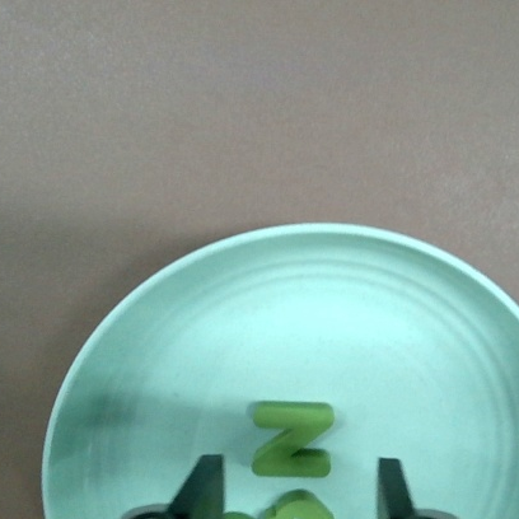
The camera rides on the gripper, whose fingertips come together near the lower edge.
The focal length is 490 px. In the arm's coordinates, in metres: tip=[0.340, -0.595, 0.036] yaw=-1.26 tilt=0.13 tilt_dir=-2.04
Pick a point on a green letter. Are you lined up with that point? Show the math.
Green letter: at (283, 457)
Spot straight below the gripper: (297, 455)
Error right in the picture ≈ -0.005 m
Error up in the picture ≈ 0.000 m
Picture right, in the arm's axes = (cos(yaw), sin(yaw)) = (cos(-1.26), sin(-1.26)) = (0.306, -0.952)
Picture up, in the arm's axes = (-sin(yaw), cos(yaw)) = (0.952, 0.306)
Move = error right · picture right + error up · picture up = -0.005 · (0.306, -0.952) + 0.000 · (0.952, 0.306) = (-0.002, 0.005) m
New position = tip + move = (0.340, -0.595) + (-0.002, 0.005) = (0.338, -0.590) m
Distance to move = √((-0.002)² + 0.005²) = 0.005 m
Lined up (within 0.02 m)? 0.005 < 0.02, so yes
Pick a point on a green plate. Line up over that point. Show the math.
Green plate: at (365, 321)
Spot straight below the gripper: (297, 455)
Error right in the picture ≈ 0.028 m
Error up in the picture ≈ 0.052 m
Picture right, in the arm's axes = (cos(yaw), sin(yaw)) = (cos(-1.26), sin(-1.26)) = (0.306, -0.952)
Picture up, in the arm's axes = (-sin(yaw), cos(yaw)) = (0.952, 0.306)
Move = error right · picture right + error up · picture up = 0.028 · (0.306, -0.952) + 0.052 · (0.952, 0.306) = (0.058, -0.011) m
New position = tip + move = (0.340, -0.595) + (0.058, -0.011) = (0.398, -0.606) m
Distance to move = √(0.058² + (-0.011)²) = 0.059 m
Lined up already (within 0.02 m)? 0.059 ≥ 0.02, so no
